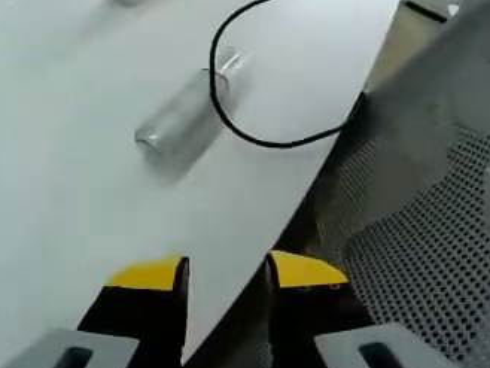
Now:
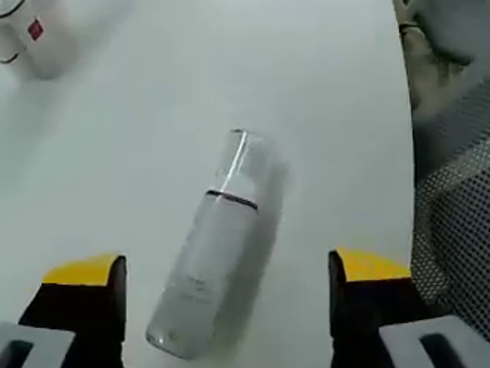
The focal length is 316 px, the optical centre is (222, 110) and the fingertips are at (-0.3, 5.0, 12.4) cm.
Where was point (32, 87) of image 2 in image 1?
[111, 8]
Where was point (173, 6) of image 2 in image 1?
out of view
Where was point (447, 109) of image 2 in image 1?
[377, 90]
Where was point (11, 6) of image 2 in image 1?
out of view
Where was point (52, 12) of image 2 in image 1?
out of view
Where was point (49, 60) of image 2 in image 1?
out of view
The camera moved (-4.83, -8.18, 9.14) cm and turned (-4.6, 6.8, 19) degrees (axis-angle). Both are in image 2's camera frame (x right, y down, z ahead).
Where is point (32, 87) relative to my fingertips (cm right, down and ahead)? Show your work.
In image 1: (111, 8)
Lens distortion: too large to triangulate
Depth: about 26.2 cm
Right of the camera: about -18.2 cm
Down from the camera: about -2.3 cm
From the fingertips = (right, down, depth) - fingertips = (-18.2, -2.3, 26.2) - (-0.3, 5.0, 12.4) = (-17.9, -7.3, 13.8) cm
Would the fingertips close on that exact spot? no
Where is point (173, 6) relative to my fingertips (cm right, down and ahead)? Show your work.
In image 1: out of view, so can't triangulate
Depth: about 30.9 cm
Right of the camera: about -5.0 cm
Down from the camera: about -10.7 cm
From the fingertips = (right, down, depth) - fingertips = (-5.0, -10.7, 30.9) - (-0.3, 5.0, 12.4) = (-4.7, -15.7, 18.5) cm
Would the fingertips close on that exact spot? no
